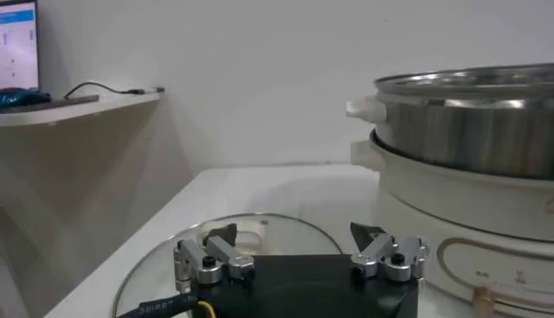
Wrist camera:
The spot at pixel (212, 77) from the steel steamer located at (471, 121), distance (m)? Digits only.
0.605
How far from the camera would you say the spot at pixel (212, 77) is (m)? Digits only.
0.715
Measure how far the spot at pixel (421, 185) and the spot at pixel (466, 290) are from each other. I need it in m. Digits only.
0.112
Straight-line distance, the spot at pixel (303, 22) to the spot at pixel (273, 210) (m)? Digits only.
0.425
Estimate the camera's range to the spot at pixel (421, 185). I need it in m. Digits only.
0.289
quick q: the spot at pixel (303, 22) farther from cam than the spot at pixel (273, 210)? (yes/no)
Yes
Roughly how far is the spot at pixel (498, 257) from the spot at pixel (340, 204) in the actual scene (m)? Digits only.
0.287
Looking at this photo, what's the depth of the steel steamer located at (471, 121) (m)? Digits only.
0.238
